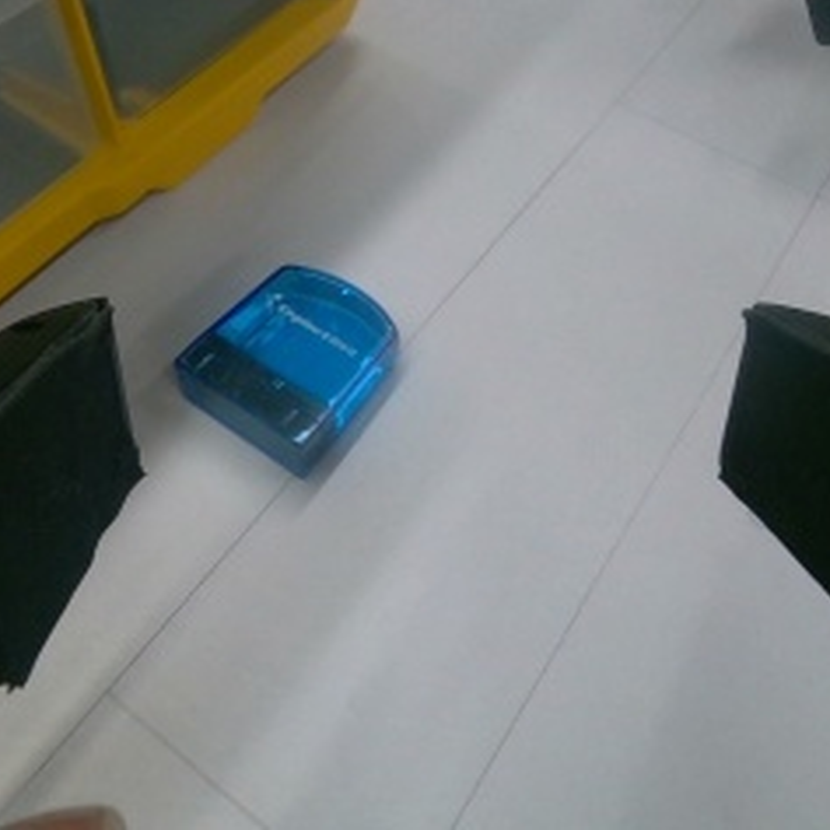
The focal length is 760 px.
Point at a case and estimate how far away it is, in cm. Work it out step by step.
Position in the image: (288, 365)
Opposite edges: (229, 430), (363, 296)
Size in pixels = sqrt((363 - 229)^2 + (430 - 296)^2) = 190 px
True size ≈ 6.1 cm
Distance = focal length * true size / size in pixels = 760 * 6.1 / 190 = 24.4 cm
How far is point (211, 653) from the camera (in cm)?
20.8
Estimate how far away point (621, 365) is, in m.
0.26
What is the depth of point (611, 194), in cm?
30.5
